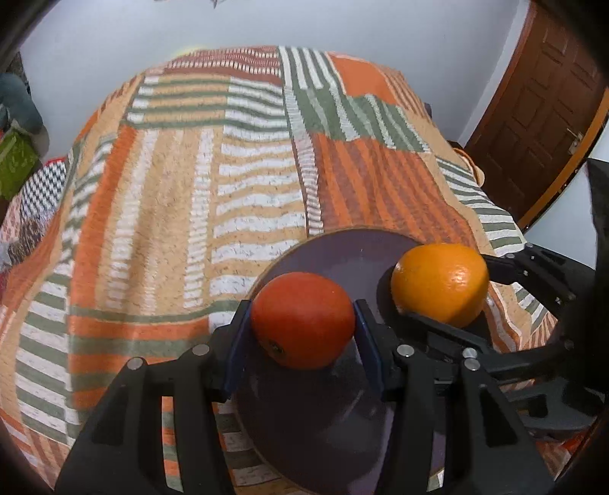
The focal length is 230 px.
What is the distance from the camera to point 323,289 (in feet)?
0.339

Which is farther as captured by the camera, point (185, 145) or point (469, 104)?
point (469, 104)

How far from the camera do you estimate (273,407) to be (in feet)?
0.345

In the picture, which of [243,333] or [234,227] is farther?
[234,227]

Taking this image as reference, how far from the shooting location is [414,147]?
0.960ft

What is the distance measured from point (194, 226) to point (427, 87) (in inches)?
66.24

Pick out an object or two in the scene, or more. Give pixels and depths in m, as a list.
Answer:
- bed (183, 183): 0.188 m

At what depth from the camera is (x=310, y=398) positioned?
0.377ft

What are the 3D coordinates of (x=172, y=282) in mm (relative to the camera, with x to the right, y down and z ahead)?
(-97, 27, 150)

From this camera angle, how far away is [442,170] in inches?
11.28

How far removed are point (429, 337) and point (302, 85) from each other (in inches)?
13.88

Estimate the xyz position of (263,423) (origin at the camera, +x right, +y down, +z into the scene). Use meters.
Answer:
(-0.023, 0.095, 0.098)

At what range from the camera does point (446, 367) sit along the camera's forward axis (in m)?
0.063

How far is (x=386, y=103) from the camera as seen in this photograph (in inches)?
13.18

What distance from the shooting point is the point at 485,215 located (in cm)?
24.6

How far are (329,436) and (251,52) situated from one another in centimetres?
49.0

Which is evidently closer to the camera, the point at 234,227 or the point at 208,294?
the point at 208,294

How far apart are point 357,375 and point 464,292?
8.1 centimetres
